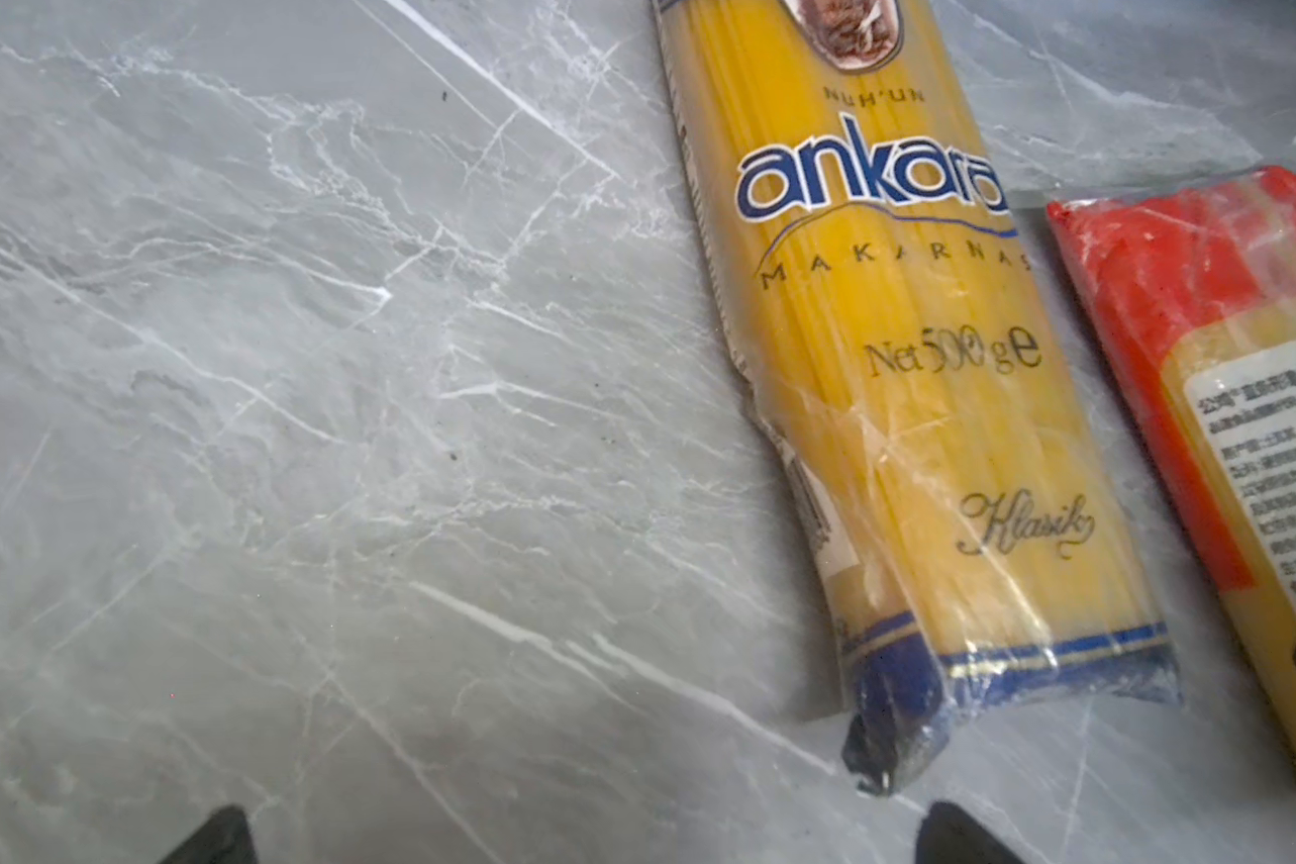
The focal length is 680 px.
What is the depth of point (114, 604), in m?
0.137
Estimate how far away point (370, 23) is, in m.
0.190
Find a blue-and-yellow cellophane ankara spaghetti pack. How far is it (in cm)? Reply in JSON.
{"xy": [892, 337], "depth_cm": 14.4}
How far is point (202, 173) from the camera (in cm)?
16.9
